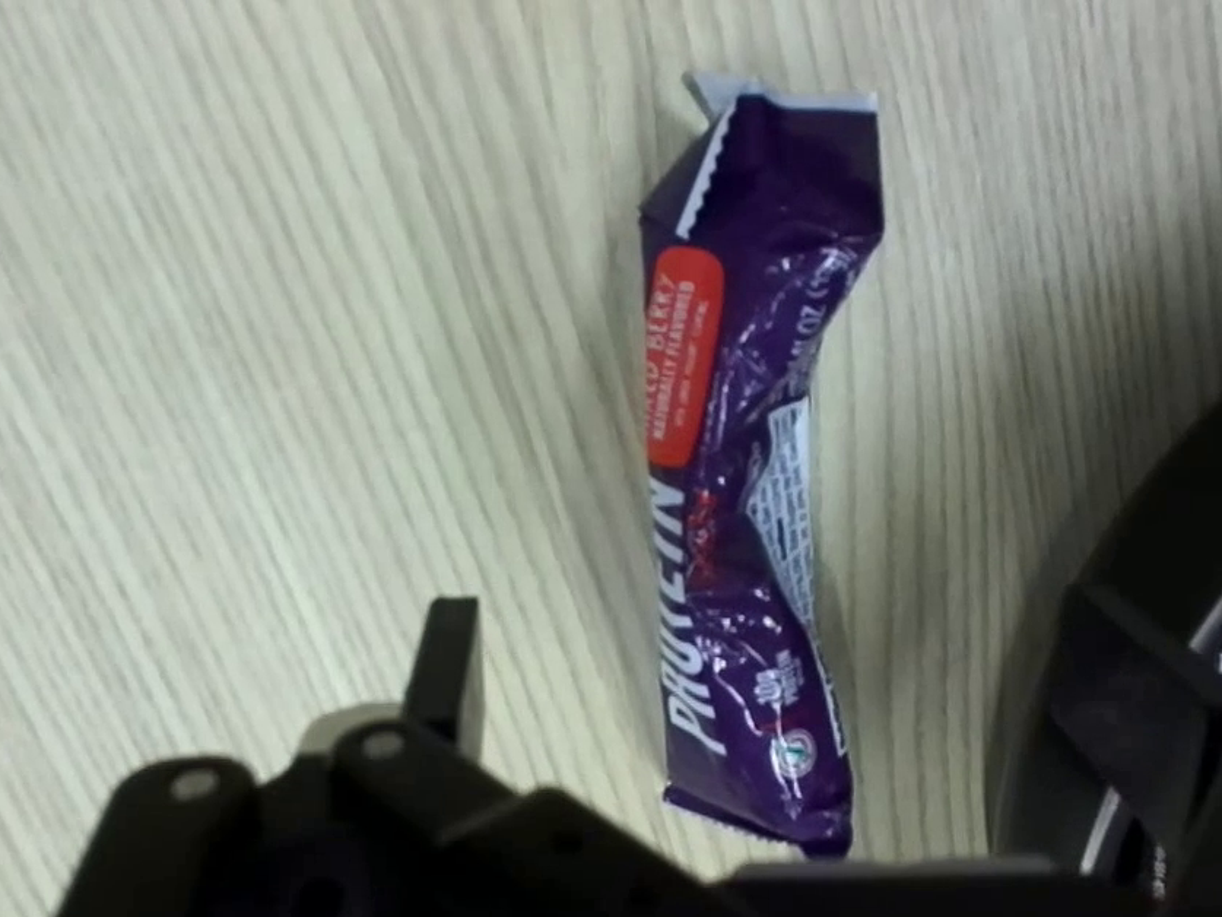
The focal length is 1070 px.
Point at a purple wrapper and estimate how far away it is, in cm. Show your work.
Position in the image: (743, 482)
Edges: (729, 825), (768, 90)
Apparent span = √((768 − 729)² + (825 − 90)²) = 736 px
True span ≈ 13.5 cm
Depth = focal length × true span ÷ apparent span = 1070 × 13.5 ÷ 736 = 19.6 cm
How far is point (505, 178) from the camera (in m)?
0.19
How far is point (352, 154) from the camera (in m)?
0.19
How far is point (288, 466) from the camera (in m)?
0.21
